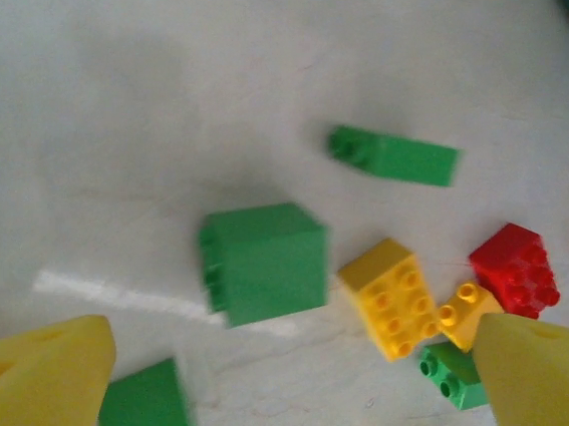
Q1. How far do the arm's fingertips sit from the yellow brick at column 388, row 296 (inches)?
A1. 3.4 inches

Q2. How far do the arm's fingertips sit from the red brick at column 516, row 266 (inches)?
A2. 6.1 inches

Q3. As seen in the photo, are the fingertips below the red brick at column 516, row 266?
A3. yes

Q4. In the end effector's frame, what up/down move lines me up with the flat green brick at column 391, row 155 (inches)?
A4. 0.8 inches up

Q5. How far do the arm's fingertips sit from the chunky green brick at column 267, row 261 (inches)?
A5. 1.7 inches

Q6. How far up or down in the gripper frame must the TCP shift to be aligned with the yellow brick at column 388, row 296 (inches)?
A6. 1.7 inches down

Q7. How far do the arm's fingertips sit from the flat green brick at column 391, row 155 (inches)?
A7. 2.9 inches

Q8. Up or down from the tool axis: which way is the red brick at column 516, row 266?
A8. down

